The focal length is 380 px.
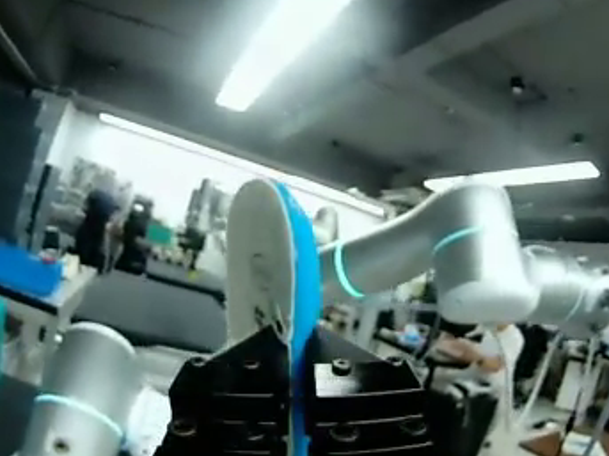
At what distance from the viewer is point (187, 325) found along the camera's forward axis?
159.0cm

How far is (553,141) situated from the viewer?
3.06 metres

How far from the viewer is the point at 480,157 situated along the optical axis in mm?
3821

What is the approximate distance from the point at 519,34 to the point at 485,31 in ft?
1.48

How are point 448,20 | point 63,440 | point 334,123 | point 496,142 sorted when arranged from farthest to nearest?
1. point 334,123
2. point 496,142
3. point 448,20
4. point 63,440

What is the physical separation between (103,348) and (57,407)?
9.9 centimetres

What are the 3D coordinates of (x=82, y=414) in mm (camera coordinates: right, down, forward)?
(-202, 179, 274)

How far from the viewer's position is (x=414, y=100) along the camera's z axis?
3176 mm

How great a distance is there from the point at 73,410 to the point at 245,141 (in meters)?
4.44

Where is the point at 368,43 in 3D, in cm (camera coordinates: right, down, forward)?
(51.1, -142.8, 265.1)

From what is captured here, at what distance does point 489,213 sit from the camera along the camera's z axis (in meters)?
0.44

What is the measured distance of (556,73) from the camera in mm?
2182

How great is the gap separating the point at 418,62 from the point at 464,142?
1.59 m

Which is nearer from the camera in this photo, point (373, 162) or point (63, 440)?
point (63, 440)

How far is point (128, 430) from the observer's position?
0.33 m

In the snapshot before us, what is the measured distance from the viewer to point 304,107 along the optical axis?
3.80m

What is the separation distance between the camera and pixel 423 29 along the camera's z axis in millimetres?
2171

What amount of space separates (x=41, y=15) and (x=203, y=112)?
2.41 m

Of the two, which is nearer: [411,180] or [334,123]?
[334,123]

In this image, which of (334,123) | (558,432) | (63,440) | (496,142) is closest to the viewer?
(63,440)

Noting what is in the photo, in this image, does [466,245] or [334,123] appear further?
[334,123]

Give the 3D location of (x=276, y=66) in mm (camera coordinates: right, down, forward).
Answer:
(-180, -1038, 2262)

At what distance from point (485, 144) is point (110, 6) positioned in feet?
13.41
